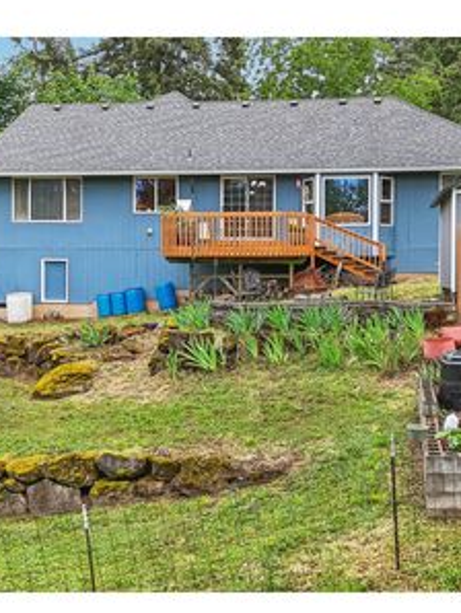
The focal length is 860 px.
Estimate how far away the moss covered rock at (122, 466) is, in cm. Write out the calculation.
Endpoints: (94, 464), (149, 469)
True span ≈ 36.4 cm
Span in pixels = √((149 − 94)² + (469 − 464)²) = 55 px
Distance from the camera = focal length × true span / span in pixels = 860 × 36.4 / 55 = 569.2 cm
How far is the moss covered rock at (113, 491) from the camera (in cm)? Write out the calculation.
Endpoints: (88, 493), (133, 493)
True span ≈ 29.8 cm
Span in pixels = 133 − 88 = 45 px
Distance from the camera = focal length × true span / span in pixels = 860 × 29.8 / 45 = 569.5 cm
